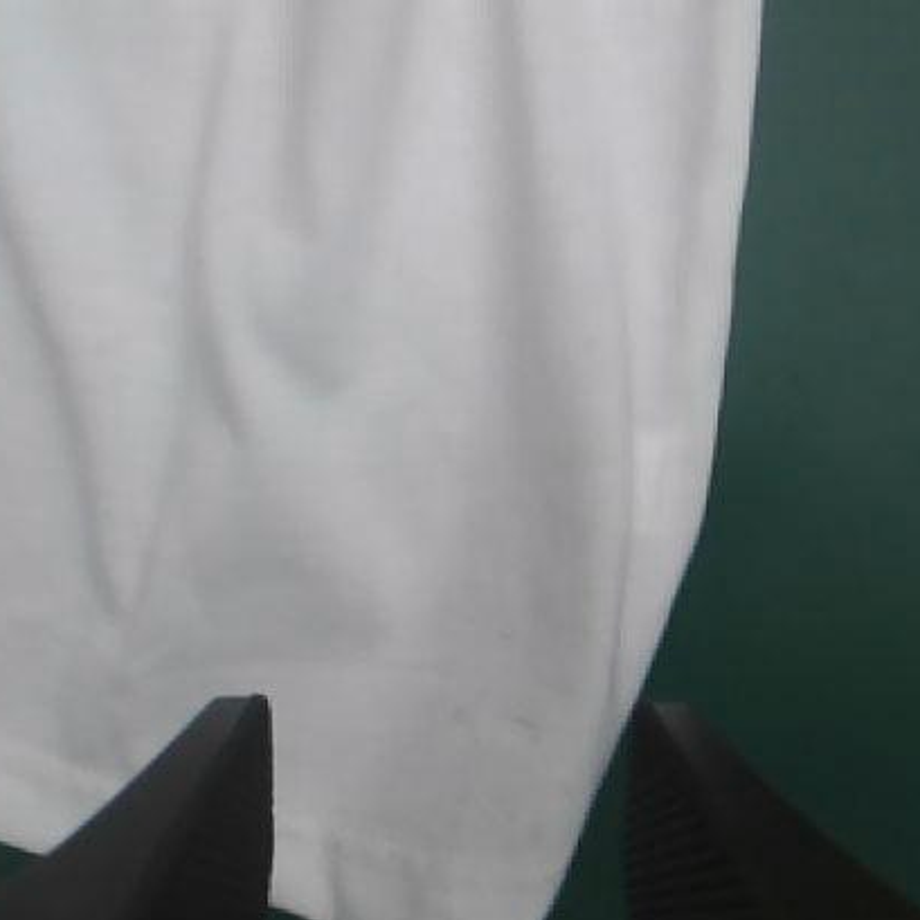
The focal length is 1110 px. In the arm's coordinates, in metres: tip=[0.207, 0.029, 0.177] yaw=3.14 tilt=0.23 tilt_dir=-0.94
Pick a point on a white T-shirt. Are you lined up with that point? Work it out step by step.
White T-shirt: at (196, 349)
Where the gripper would land: (509, 562)
Error right in the picture ≈ -0.062 m
Error up in the picture ≈ 0.040 m
Picture right, in the arm's axes = (cos(yaw), sin(yaw)) = (cos(3.14), sin(3.14)) = (-1.000, 0.002)
Picture up, in the arm's axes = (-sin(yaw), cos(yaw)) = (-0.002, -1.000)
Move = error right · picture right + error up · picture up = -0.062 · (-1.000, 0.002) + 0.040 · (-0.002, -1.000) = (0.062, -0.040) m
Goal = tip + move = (0.207, 0.029) + (0.062, -0.040) = (0.269, -0.011) m
Length of the move = √(0.062² + (-0.040)²) = 0.074 m
Lined up (within 0.02 m)? 0.074 ≥ 0.02, so no
